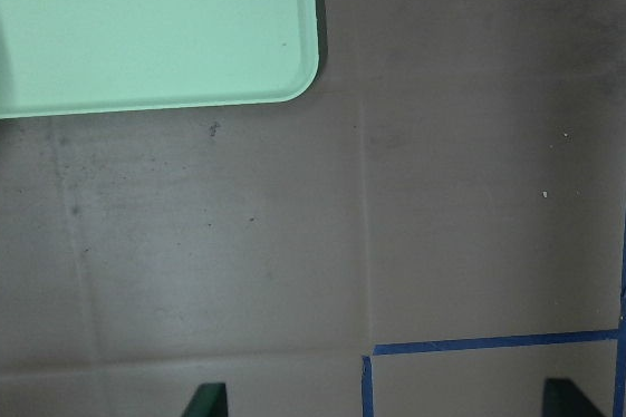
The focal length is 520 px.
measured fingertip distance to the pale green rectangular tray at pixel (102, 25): 38.0 centimeters.
